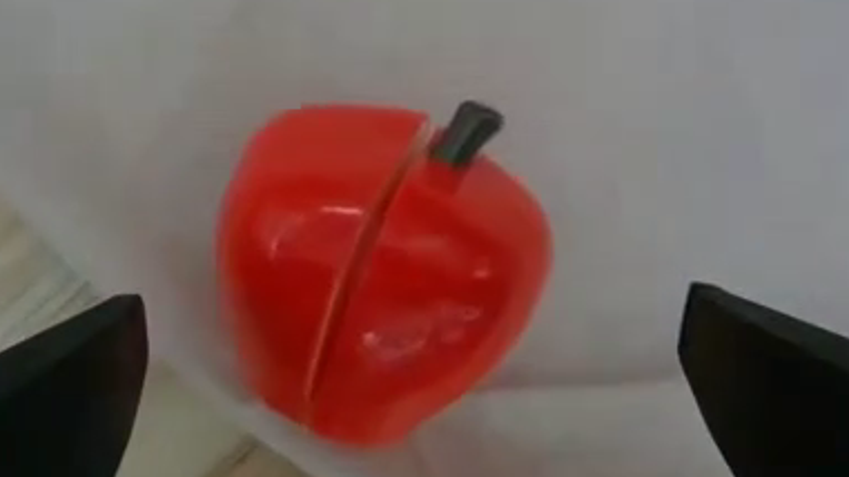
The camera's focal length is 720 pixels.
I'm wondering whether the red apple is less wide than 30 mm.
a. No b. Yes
a
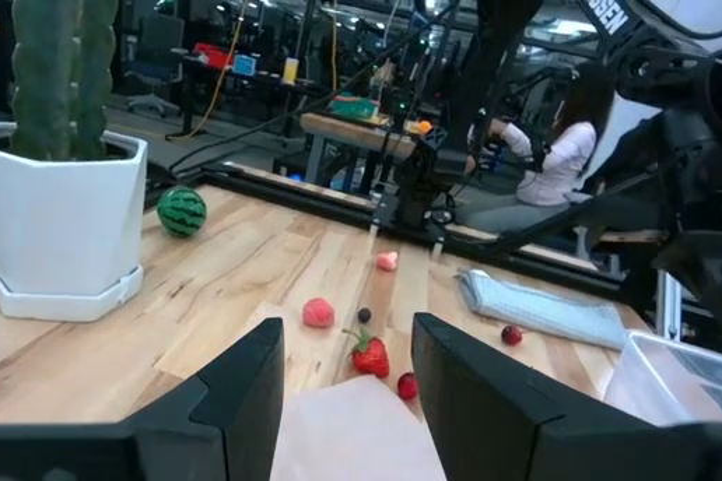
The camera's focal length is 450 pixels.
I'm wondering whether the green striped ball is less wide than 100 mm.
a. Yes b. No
a
